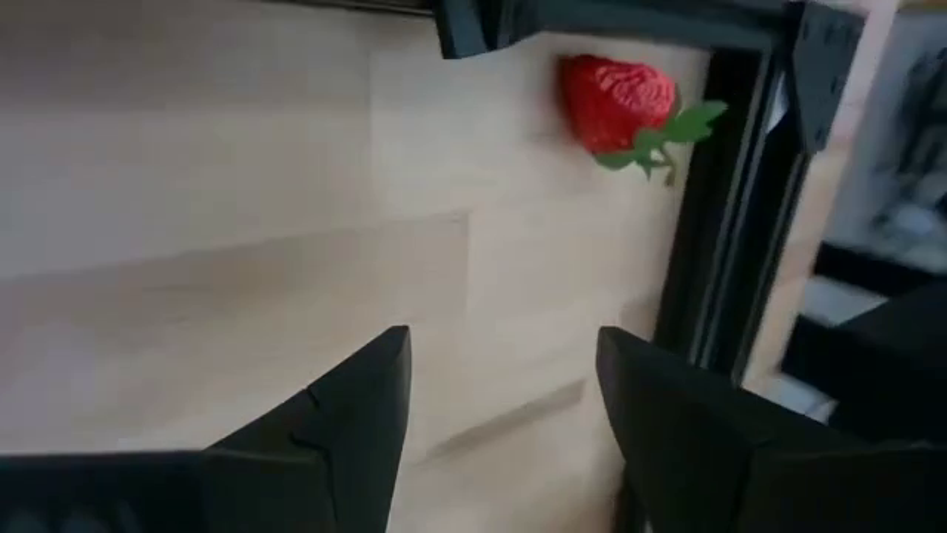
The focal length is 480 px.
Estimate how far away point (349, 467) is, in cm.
6.4
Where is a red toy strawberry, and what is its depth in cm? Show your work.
Pixel: (623, 98)
Edge pixels: (602, 164), (652, 67)
Apparent size = sqrt((652 - 602)^2 + (164 - 67)^2) = 109 px
True size ≈ 3.1 cm
Distance from the camera = focal length * true size / apparent size = 480 * 3.1 / 109 = 13.7 cm
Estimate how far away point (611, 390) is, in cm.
9.8
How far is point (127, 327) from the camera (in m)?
0.106
